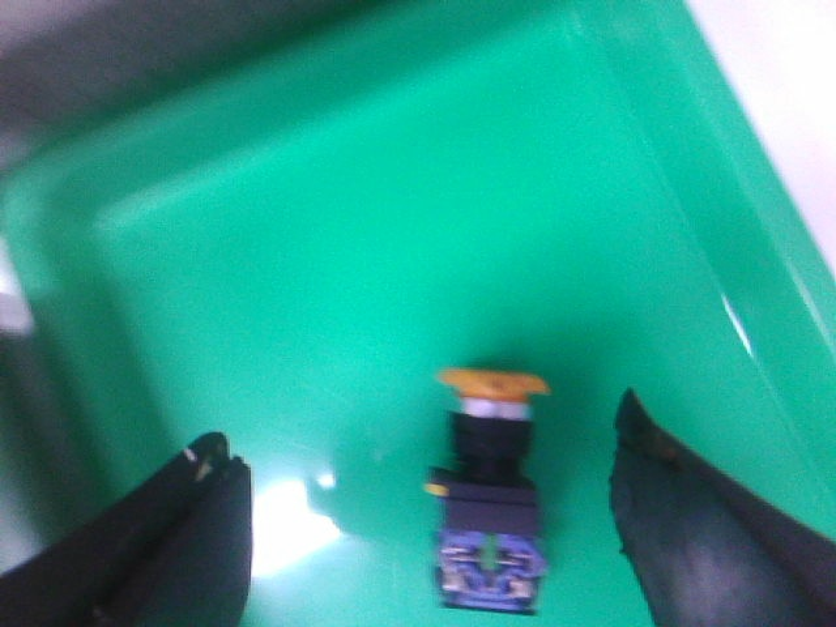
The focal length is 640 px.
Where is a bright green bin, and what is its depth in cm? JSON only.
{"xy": [532, 186], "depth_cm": 26.1}
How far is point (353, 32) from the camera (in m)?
0.231
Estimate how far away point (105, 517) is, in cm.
8.4
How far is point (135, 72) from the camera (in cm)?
19.7
